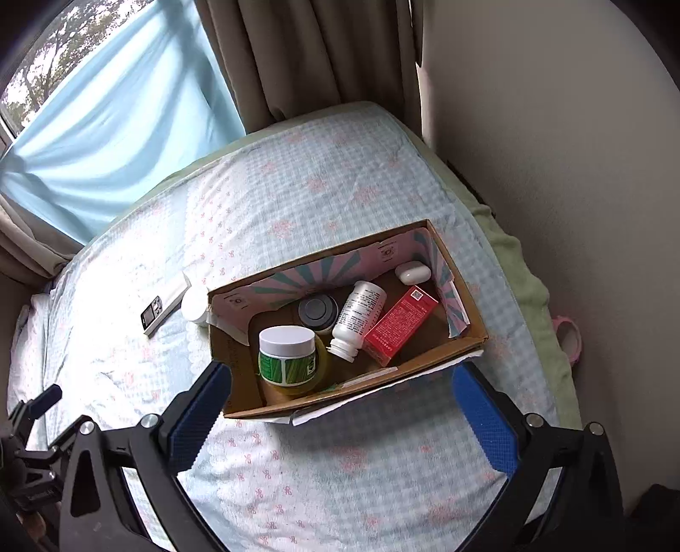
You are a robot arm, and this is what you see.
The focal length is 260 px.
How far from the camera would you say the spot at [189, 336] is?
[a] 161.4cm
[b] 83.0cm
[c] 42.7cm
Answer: c
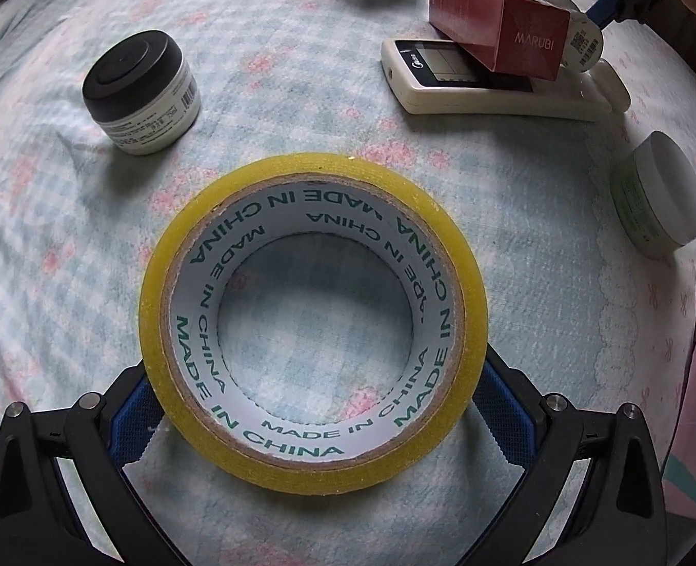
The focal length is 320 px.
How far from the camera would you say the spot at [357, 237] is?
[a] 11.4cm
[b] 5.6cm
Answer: a
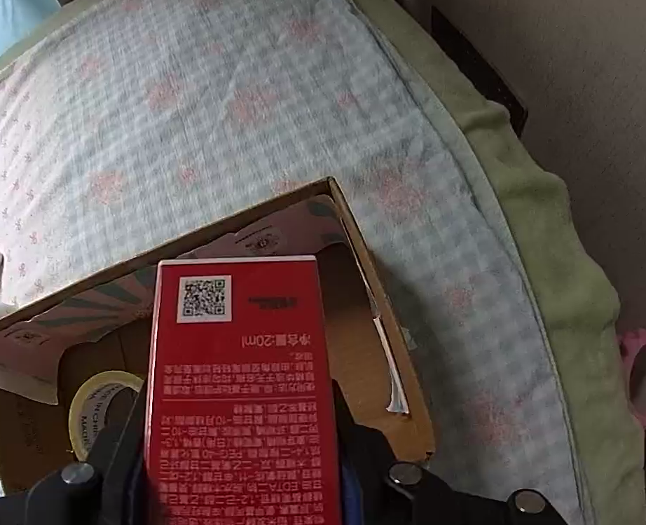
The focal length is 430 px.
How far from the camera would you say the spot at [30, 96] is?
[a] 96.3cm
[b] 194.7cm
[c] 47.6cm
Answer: c
